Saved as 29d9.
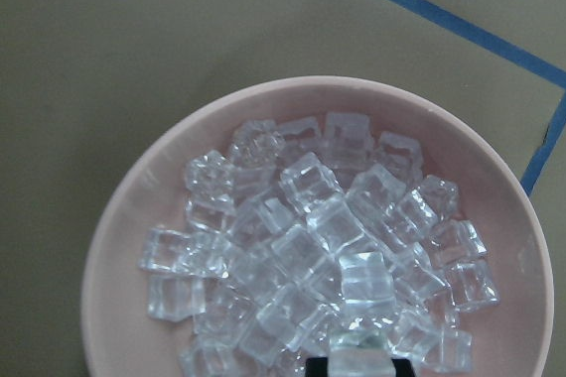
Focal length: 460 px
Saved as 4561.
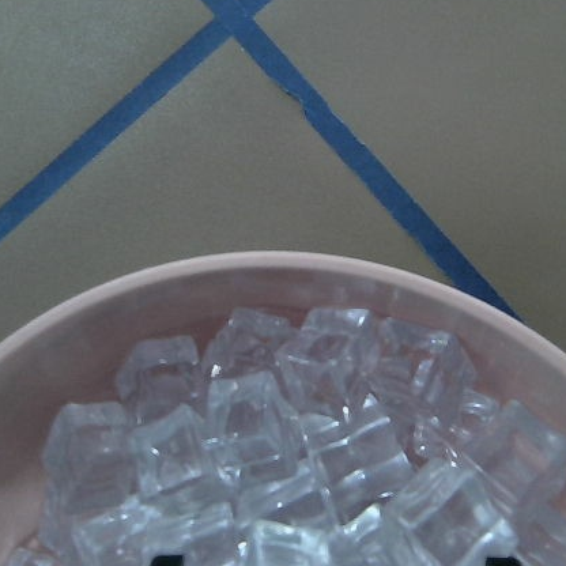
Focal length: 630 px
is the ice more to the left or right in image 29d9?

right

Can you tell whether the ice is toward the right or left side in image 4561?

left

